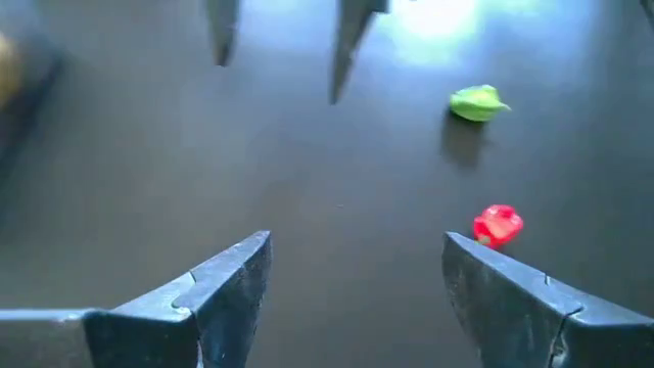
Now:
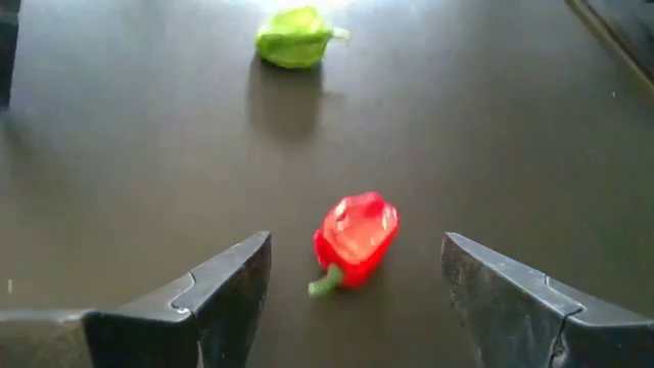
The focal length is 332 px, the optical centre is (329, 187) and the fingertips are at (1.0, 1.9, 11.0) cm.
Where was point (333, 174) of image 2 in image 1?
[483, 190]
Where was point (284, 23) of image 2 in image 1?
[472, 95]
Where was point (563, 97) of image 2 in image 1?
out of view
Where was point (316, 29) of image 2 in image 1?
[491, 104]
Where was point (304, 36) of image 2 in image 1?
[482, 106]
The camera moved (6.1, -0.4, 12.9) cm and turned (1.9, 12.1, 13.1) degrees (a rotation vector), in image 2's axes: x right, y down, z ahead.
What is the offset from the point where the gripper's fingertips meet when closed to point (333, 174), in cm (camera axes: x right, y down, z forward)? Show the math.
Match in image 1: (483, 190)
Lens distortion: small
Without the rotation = (483, 190) rotated by (-1.9, -12.1, -13.1) degrees = (403, 175)
Shift in x = 403 - 333 = 70 px
Pixels from centre = 403 - 329 = 74 px
Depth = (focal length * move right - pixels from centre * move ahead) / shift = (332 * 6.1 - 74 * 12.9) / 70 = (2025.2 - 954.6) / 70 = 1070.6 / 70 = 15.3 cm
Right of the camera = (x - centre x) * depth / focal length = (333 - 329) * 15.3 / 332 = 0.2 cm
Down from the camera = (y - centre y) * depth / focal length = (174 - 187) * 15.3 / 332 = -0.6 cm
From the fingertips = (right, down, depth) - fingertips = (0.2, -0.6, 15.3) - (1.0, 1.9, 11.0) = (-0.8, -2.5, 4.3) cm
Between the fingers? no
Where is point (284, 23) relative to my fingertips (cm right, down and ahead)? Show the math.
Match in image 1: (472, 95)
Lens distortion: small
Without the rotation = (472, 95) rotated by (-1.9, -12.1, -13.1) degrees = (373, 91)
Shift in x = 373 - 284 = 89 px
Pixels from centre = 373 - 329 = 44 px
Depth = (focal length * move right - pixels from centre * move ahead) / shift = (332 * 6.1 - 44 * 12.9) / 89 = (2025.2 - 567.6) / 89 = 1457.6 / 89 = 16.4 cm
Right of the camera = (x - centre x) * depth / focal length = (284 - 329) * 16.4 / 332 = -2.2 cm
Down from the camera = (y - centre y) * depth / focal length = (23 - 187) * 16.4 / 332 = -8.1 cm
From the fingertips = (right, down, depth) - fingertips = (-2.2, -8.1, 16.4) - (1.0, 1.9, 11.0) = (-3.2, -10.0, 5.4) cm
Between the fingers? no
